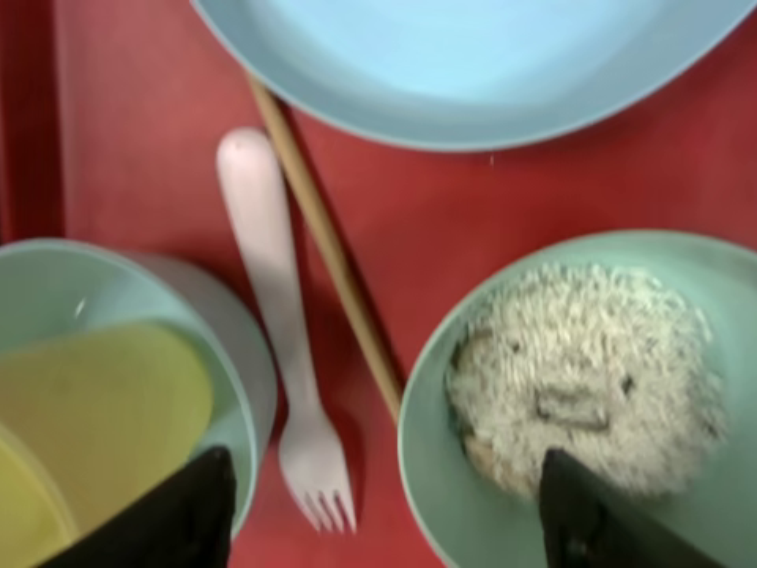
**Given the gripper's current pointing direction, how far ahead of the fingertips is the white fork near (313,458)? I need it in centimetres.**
7.5 centimetres.

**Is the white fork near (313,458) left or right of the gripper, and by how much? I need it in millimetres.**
28 millimetres to the left.

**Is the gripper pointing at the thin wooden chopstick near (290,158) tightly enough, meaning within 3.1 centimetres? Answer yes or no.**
No.

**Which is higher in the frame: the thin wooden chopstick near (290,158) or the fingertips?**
The thin wooden chopstick near (290,158).

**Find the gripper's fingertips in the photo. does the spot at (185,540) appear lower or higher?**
Lower.

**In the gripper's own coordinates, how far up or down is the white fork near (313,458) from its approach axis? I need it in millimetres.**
68 millimetres down.

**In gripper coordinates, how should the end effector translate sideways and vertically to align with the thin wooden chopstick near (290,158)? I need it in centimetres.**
3.2 centimetres to the left, 3.9 centimetres up.

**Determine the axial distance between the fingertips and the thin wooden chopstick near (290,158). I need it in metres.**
0.098 metres.

